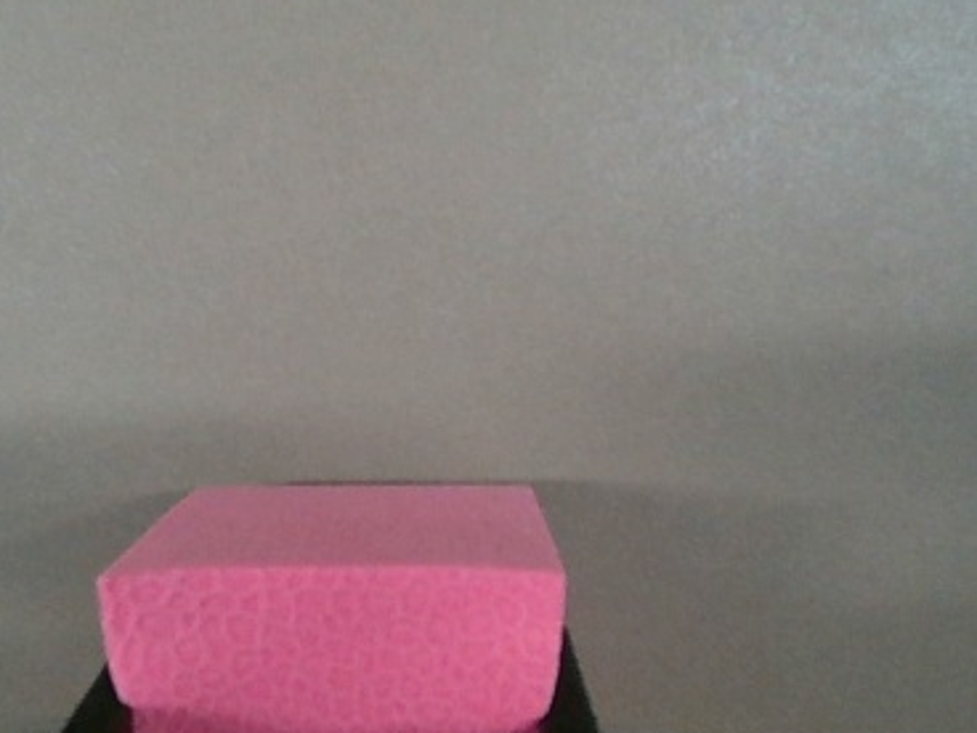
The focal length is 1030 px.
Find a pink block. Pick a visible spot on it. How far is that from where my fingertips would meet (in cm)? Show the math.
Where the fingertips would meet: pixel (349, 706), depth ≈ 16.4 cm
Pink block: pixel (333, 657), depth ≈ 12.9 cm
Forward = object depth − fingertip depth = 12.9 − 16.4 = -3.5 cm
Right of the fingertips ≈ 0.0 cm
Down from the fingertips ≈ -2.0 cm
Total distance = √(forward² + right² + down²) = √((-3.5)² + 0.0² + (-2.0)²) = 4.0 cm
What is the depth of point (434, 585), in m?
0.129
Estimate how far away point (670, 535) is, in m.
0.195
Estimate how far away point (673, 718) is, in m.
0.196
